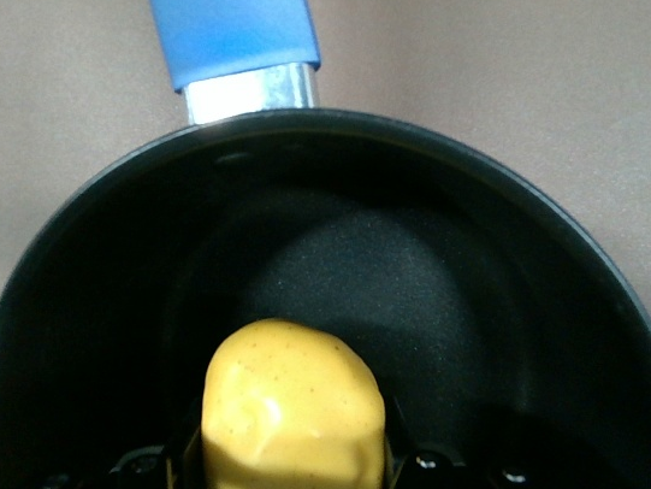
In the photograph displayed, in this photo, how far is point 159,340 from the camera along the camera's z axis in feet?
0.601

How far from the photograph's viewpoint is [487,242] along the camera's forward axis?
16.0 centimetres

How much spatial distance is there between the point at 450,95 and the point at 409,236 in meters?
0.055

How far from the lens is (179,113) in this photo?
0.194m

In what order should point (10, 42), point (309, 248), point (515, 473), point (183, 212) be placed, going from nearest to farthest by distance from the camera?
point (515, 473) → point (183, 212) → point (309, 248) → point (10, 42)

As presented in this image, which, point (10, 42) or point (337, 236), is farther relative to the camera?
point (10, 42)

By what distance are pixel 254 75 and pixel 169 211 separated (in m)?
0.061

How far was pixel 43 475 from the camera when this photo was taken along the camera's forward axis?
0.348 feet

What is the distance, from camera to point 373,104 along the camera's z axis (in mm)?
179

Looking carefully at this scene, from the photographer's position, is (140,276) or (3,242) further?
(3,242)

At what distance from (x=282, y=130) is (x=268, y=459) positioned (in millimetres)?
84

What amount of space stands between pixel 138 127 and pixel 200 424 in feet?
0.416

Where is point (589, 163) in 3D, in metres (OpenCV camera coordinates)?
(0.097, -0.030, 0.169)

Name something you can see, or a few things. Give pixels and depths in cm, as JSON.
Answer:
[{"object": "potato", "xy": [293, 434], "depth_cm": 12.2}, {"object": "open pot", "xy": [516, 319], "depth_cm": 16.8}]

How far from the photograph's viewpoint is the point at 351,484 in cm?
12.2

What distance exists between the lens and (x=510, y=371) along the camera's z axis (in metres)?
0.171

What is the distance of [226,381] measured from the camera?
12.9cm

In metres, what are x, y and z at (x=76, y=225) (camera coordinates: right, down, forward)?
(-0.060, -0.004, 0.111)
